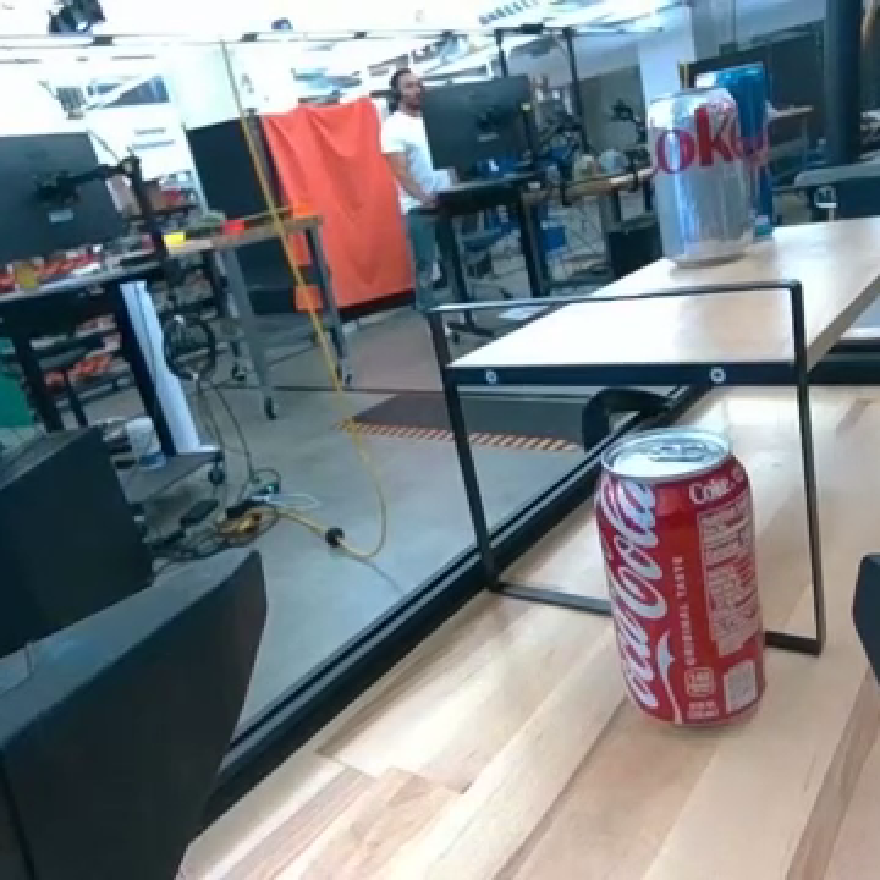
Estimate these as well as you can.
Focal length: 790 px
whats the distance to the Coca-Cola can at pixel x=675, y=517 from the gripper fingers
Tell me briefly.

Around 20.9 cm to the Coca-Cola can at pixel x=675, y=517.

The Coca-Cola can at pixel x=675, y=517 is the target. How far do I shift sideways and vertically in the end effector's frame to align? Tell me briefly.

Shift 6.1 cm to the right and 7.5 cm down.

